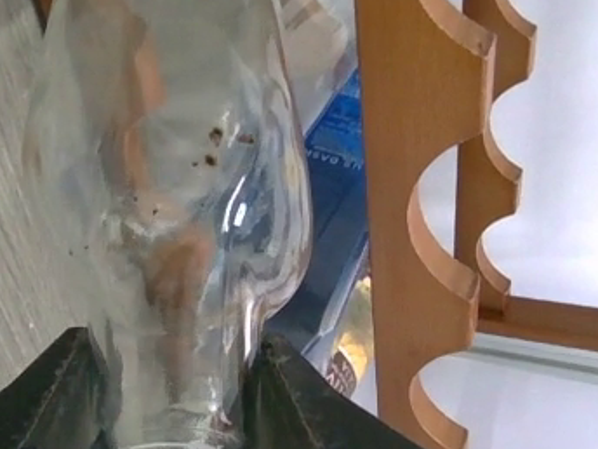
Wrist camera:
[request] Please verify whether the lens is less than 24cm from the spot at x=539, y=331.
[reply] No.
